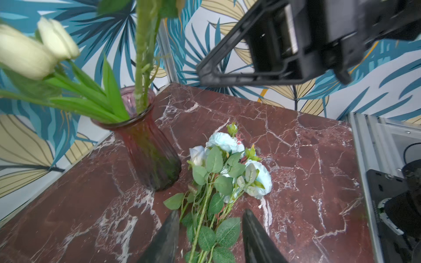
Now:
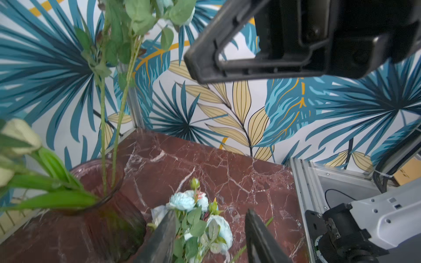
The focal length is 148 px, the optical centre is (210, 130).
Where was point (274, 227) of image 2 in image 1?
[322, 183]
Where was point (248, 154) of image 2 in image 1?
[292, 108]
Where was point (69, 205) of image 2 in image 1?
[106, 119]
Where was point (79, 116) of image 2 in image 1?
[119, 64]
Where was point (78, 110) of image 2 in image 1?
[118, 58]
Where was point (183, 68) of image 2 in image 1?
[218, 0]
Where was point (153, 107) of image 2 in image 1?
[186, 59]
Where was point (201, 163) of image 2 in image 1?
[236, 115]
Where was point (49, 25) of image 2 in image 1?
out of view
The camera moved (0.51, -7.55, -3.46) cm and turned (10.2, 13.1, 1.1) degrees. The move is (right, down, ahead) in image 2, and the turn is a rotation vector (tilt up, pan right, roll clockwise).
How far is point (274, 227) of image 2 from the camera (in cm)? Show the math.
Match in image 1: (322, 183)
Lens distortion: small, but non-square pixels can throw off triangulation
Depth ≈ 41.2 cm
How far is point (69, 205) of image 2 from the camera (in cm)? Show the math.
Match in image 1: (106, 119)
Lens distortion: small, but non-square pixels can throw off triangulation
Depth ≈ 20.4 cm
